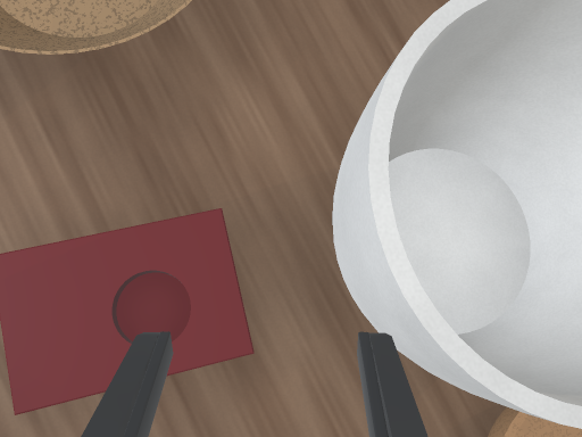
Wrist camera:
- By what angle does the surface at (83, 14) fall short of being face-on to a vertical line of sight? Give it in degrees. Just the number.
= 0
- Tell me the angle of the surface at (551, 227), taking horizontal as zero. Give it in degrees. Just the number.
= 69
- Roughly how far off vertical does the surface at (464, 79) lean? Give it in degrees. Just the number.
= 8
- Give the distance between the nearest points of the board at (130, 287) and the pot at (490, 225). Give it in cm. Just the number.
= 3
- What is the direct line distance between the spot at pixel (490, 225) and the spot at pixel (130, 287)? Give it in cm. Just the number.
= 13
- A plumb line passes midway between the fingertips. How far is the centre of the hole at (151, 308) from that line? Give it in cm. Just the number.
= 3
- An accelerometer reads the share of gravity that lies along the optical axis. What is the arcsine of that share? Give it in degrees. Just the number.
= 76
